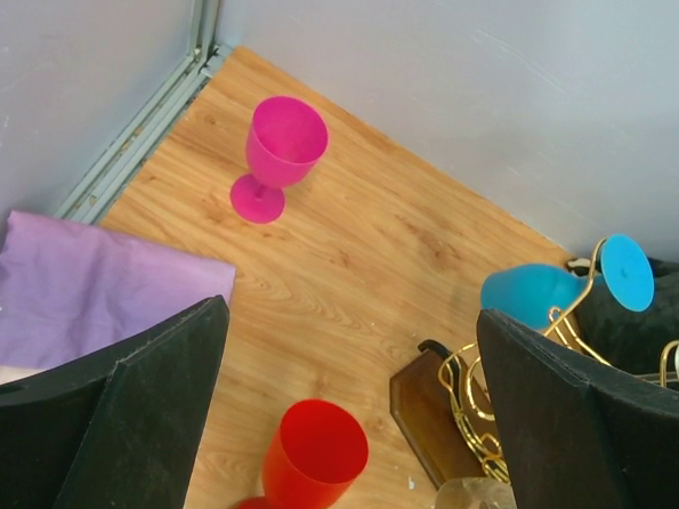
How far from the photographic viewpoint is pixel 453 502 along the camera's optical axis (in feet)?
1.39

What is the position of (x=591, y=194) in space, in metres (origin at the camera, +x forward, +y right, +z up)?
(0.687, 0.397, 0.094)

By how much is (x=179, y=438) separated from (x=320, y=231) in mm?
527

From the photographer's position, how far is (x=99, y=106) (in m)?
0.52

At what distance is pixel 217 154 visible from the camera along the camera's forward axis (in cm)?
61.5

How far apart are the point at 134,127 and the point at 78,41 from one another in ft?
0.71

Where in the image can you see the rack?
(483, 403)

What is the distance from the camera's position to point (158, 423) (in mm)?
100

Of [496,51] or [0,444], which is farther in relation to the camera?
[496,51]

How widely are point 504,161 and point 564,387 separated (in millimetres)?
669

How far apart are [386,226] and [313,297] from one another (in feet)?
0.55

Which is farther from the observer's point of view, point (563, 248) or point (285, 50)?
point (563, 248)

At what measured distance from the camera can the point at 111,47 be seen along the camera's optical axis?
0.48 metres

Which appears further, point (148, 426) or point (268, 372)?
point (268, 372)

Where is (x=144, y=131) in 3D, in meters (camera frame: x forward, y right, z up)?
(0.625, -0.271, 0.171)

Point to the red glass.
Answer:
(316, 455)

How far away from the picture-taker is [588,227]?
2.443 ft

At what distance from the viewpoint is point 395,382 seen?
58.5cm

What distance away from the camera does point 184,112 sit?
64.8 centimetres
